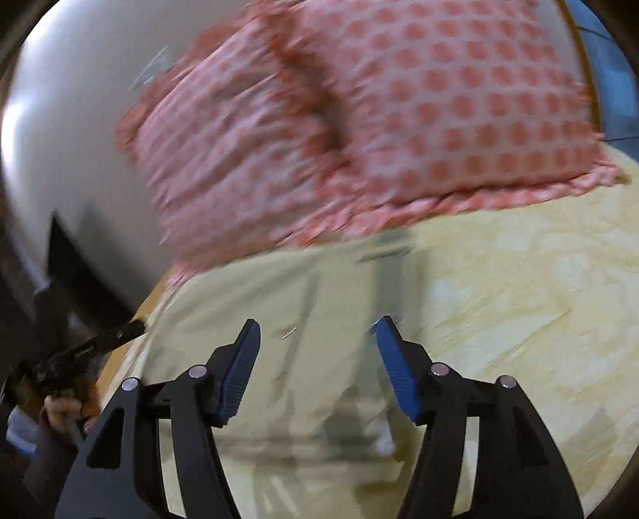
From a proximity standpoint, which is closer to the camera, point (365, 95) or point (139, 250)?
point (365, 95)

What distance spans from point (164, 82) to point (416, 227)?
1.941 ft

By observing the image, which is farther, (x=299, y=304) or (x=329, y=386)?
(x=299, y=304)

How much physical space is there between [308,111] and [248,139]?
0.12 meters

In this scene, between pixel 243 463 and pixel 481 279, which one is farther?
pixel 481 279

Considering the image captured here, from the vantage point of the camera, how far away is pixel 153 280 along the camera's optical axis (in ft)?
2.81

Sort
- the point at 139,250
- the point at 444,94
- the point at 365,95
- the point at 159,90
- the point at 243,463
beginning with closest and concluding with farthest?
the point at 243,463 → the point at 444,94 → the point at 365,95 → the point at 159,90 → the point at 139,250

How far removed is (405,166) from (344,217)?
0.11 m

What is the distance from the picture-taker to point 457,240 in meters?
0.23

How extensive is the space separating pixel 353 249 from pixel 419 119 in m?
0.18

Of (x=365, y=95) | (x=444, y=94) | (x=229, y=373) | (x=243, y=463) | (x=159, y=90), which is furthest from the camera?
(x=159, y=90)

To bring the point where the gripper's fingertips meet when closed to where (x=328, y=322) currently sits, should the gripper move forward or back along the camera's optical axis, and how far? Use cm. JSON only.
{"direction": "forward", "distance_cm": 9.6}

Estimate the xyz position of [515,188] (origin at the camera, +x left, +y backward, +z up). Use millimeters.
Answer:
(-256, -234, 94)

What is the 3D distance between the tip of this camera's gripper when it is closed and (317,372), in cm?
7.9

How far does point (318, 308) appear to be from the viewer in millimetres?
247

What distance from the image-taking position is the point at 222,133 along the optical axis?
0.36 metres

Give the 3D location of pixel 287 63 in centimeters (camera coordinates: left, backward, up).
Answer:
(5.4, -32.4, 34.3)

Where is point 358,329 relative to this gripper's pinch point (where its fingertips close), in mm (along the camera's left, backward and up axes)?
(-33, -74, -23)

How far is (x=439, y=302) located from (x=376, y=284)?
69 millimetres

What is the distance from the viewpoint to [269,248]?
41.4 cm

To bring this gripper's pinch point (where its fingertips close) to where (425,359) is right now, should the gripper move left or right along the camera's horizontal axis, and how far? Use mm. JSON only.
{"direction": "right", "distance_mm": 39}

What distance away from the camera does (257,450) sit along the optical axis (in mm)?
147

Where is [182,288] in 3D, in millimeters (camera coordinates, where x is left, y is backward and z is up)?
(307, -494, -63)

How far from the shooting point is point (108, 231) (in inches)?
28.64

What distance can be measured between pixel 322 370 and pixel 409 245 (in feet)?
0.53

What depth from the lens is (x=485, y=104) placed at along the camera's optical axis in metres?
0.19

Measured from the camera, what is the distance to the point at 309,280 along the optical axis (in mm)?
291
